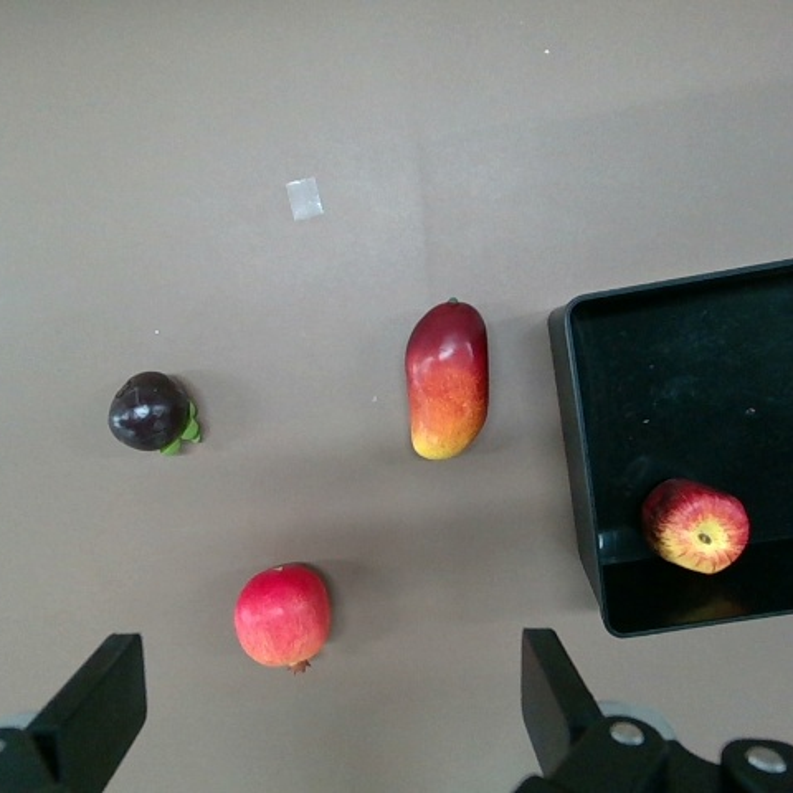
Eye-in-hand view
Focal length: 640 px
### The box at pixel <582, 446> is on the left or the right of the end effector? Reply in plain English.
Hmm, right.

### how do i move the hand so it points straight at the dark purple fruit at pixel <151, 412>, left/right and up/down
(Unit: inches) Reply in plain English.
That's 6.3 inches to the left and 1.1 inches up.

### Shift needed to aim at the red-yellow mango at pixel <445, 380>, excluding any forward motion in inches? Reply in plain English.
Translate 2.3 inches to the right and 2.0 inches up.

### From this vantage point, how far off is the dark purple fruit at pixel <151, 412> in inches? Reply in plain English.
Maybe 19.0 inches.

### how much further does the gripper need to advance to be level with the red-yellow mango at pixel <445, 380>
(Unit: inches) Reply in plain English.
Roughly 12.2 inches.

### Side of the round red fruit at pixel <283, 615> with respect to the end effector: left or right? Reply in plain English.
For the round red fruit at pixel <283, 615>, it's left.

### What's the remaining forward stroke to the box at pixel <582, 446> in inches? Reply in plain English.
10.9 inches ahead.

